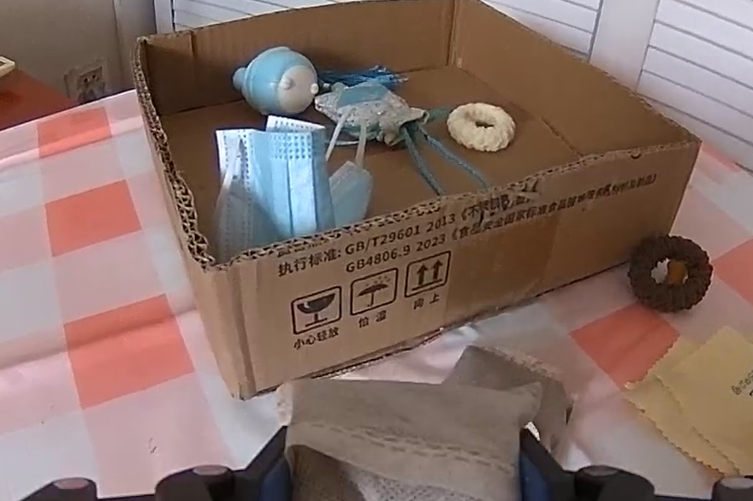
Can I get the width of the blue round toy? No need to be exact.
around 2 inches
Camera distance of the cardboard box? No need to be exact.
around 11 inches
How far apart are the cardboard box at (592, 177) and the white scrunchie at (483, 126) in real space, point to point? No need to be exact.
around 6 inches
